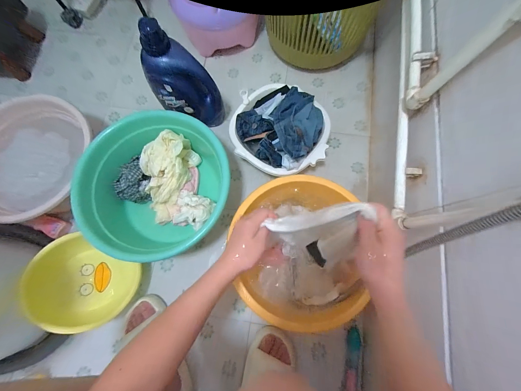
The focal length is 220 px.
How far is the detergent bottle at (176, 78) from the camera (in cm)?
60.6
